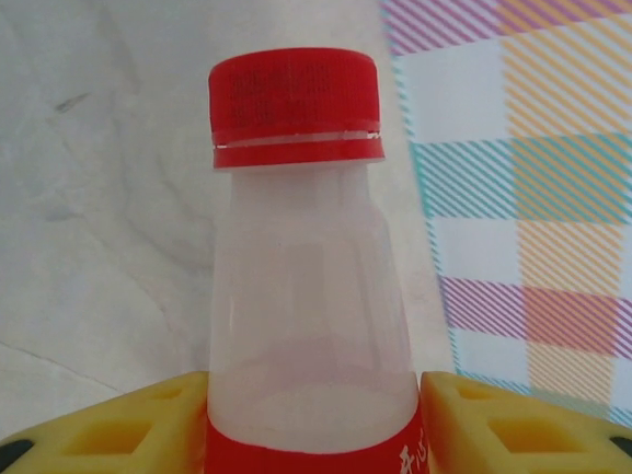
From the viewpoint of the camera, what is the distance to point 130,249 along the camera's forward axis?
0.183 metres

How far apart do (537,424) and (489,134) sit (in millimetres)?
356

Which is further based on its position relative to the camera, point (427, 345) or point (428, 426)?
point (427, 345)

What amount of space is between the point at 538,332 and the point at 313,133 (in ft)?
1.675

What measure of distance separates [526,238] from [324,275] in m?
0.412

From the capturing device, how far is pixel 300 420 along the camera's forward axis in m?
0.072

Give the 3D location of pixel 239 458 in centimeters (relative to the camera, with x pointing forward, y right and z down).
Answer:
(7.5, -1.3, 3.9)

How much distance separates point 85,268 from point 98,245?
1.0cm

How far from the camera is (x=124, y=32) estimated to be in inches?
6.76

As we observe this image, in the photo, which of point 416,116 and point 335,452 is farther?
point 416,116

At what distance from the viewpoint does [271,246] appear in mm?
74

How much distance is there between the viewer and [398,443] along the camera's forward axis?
0.255 ft

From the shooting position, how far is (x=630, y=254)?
384 millimetres

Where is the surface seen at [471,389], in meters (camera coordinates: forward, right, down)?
(0.081, 0.029, 0.029)

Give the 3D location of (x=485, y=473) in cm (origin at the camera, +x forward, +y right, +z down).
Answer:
(6.1, 2.4, 3.4)

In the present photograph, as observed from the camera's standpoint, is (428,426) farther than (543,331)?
No

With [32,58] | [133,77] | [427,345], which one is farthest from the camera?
[427,345]

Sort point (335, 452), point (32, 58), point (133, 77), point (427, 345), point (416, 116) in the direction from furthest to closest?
point (427, 345) > point (416, 116) > point (133, 77) > point (32, 58) > point (335, 452)

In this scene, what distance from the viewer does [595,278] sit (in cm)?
41.6

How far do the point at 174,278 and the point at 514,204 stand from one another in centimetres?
33.6

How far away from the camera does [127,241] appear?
0.181m

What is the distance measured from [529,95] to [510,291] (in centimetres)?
22.5

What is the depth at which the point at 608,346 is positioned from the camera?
45.6 cm
